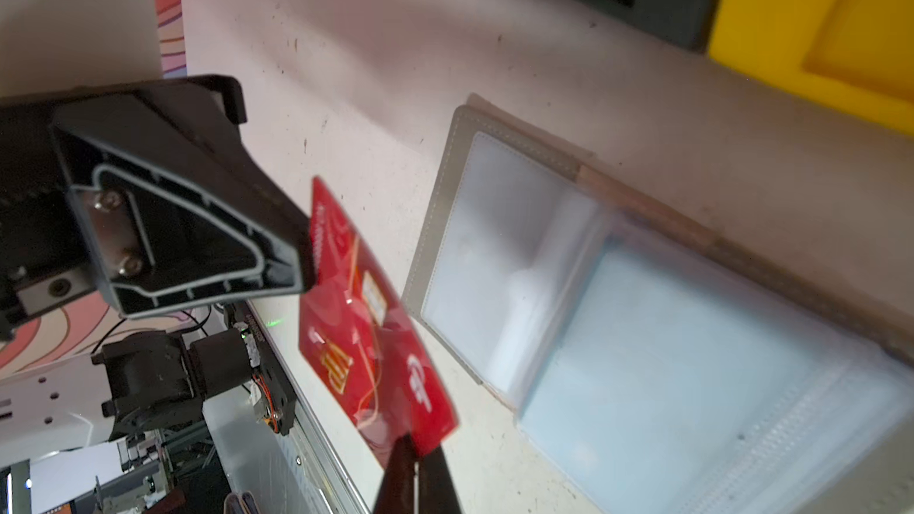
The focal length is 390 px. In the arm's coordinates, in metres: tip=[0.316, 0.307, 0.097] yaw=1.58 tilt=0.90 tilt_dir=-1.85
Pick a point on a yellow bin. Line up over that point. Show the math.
Yellow bin: pixel (857, 15)
Where the gripper would land: (566, 351)
Gap right in the image ≈ 0.056 m
Gap up in the image ≈ 0.086 m
Image right, in the arm's axes = (cos(yaw), sin(yaw)) = (cos(1.58), sin(1.58)) = (-0.009, 1.000)
Image up, in the arm's axes = (-sin(yaw), cos(yaw)) = (-1.000, -0.009)
Move = gap right * image right + gap up * image up = 0.056 * (-0.009, 1.000) + 0.086 * (-1.000, -0.009) = (-0.087, 0.055) m
Target = tip + move = (0.316, 0.307) + (-0.087, 0.055) = (0.229, 0.362) m
Length of the move = sqrt((-0.087)^2 + 0.055^2) = 0.103 m
Lined up before moving (within 0.02 m)? 0.103 >= 0.02, so no
